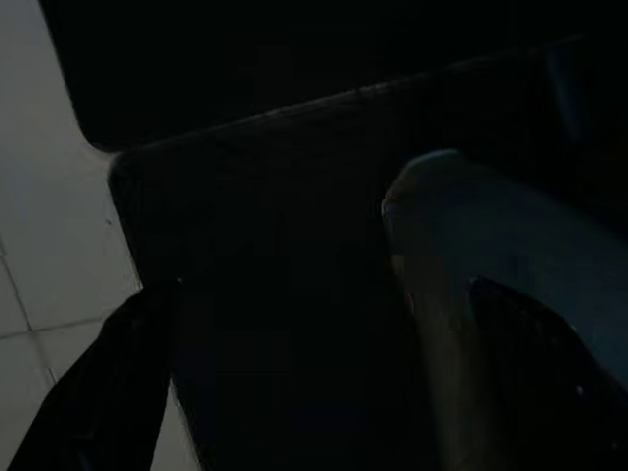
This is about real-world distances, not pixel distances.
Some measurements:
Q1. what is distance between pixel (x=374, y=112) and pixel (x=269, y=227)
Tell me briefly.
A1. Approximately 0.183 meters.

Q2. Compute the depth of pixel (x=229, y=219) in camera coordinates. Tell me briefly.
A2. Looks like 0.583 meters.

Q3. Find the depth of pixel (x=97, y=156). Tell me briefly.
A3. 0.603 meters, roughly.

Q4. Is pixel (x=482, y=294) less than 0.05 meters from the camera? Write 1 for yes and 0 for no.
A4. 0

